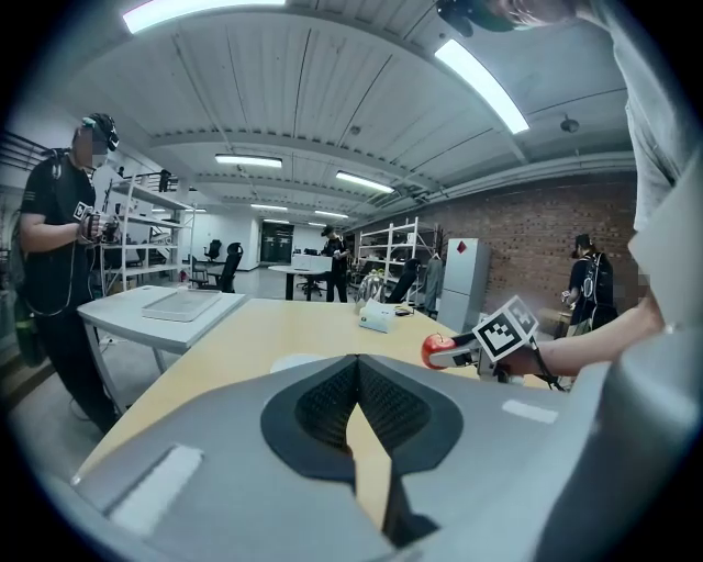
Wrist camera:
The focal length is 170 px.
In this picture, how far from the camera is the apple located at (434,349) (metres)? It's roughly 0.3 metres from the lens.
Is the camera more than 1.2 metres away from point (479,225)? Yes or no? yes
What distance separates point (381,156) from the camera (metres)? 2.5 metres or so.
